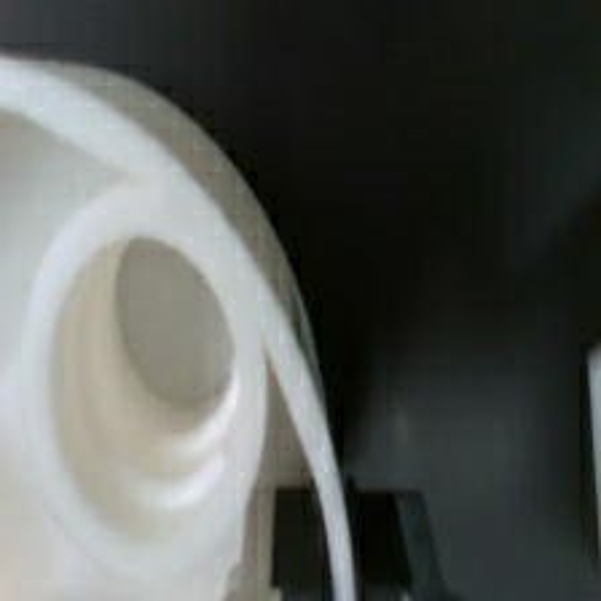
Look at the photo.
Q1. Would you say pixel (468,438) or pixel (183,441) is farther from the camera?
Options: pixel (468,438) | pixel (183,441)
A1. pixel (468,438)

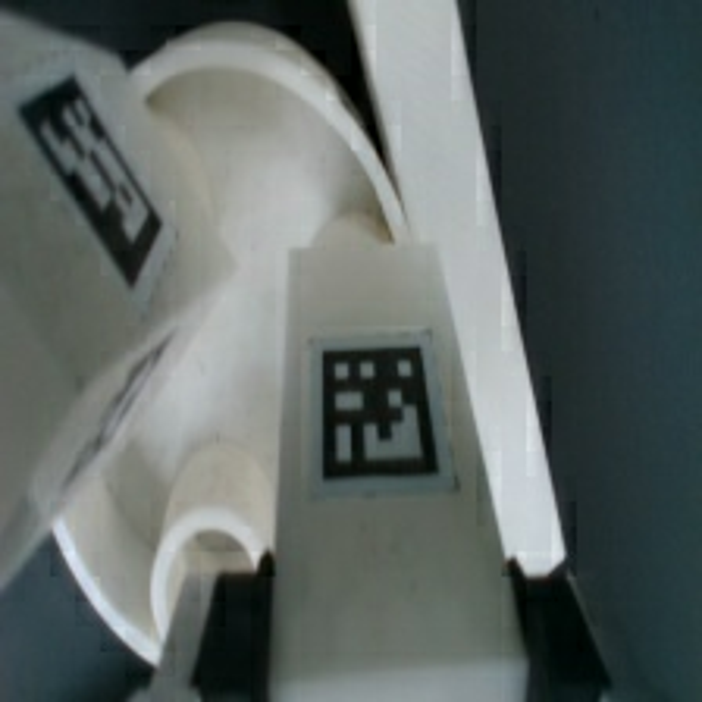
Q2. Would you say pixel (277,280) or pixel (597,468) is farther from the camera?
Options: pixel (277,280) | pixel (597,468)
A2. pixel (597,468)

